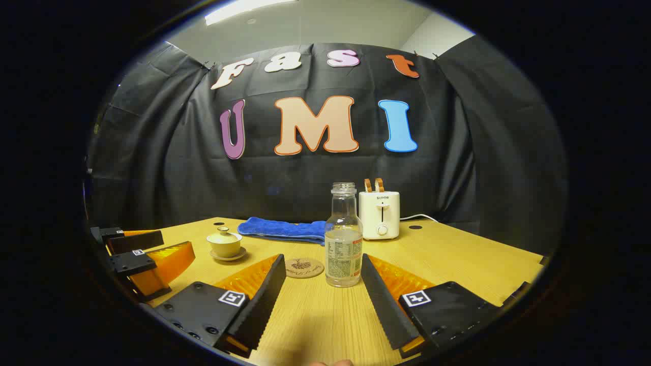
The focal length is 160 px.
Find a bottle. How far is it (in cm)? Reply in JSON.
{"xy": [344, 222], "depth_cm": 25.6}
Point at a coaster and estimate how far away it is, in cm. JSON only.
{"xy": [301, 267], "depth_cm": 33.4}
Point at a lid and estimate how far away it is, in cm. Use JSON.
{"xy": [220, 238], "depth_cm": 33.4}
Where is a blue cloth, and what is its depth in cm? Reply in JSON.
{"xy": [276, 230], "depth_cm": 54.1}
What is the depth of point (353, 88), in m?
0.743
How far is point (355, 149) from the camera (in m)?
0.749
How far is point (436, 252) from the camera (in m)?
0.338
